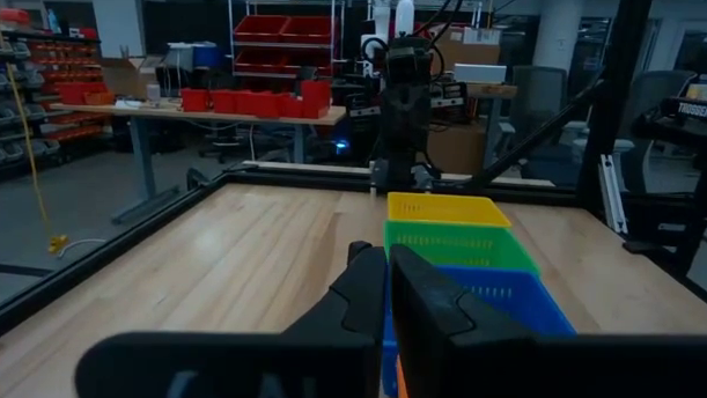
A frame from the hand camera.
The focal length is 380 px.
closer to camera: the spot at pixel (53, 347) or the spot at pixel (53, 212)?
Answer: The spot at pixel (53, 347) is closest.
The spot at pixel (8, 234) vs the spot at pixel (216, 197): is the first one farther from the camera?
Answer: yes
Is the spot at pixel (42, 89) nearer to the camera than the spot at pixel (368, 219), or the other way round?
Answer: Should be the spot at pixel (368, 219).
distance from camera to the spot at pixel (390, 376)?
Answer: Approximately 28.7 cm.
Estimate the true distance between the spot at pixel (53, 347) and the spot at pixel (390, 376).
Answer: About 30.1 cm apart.
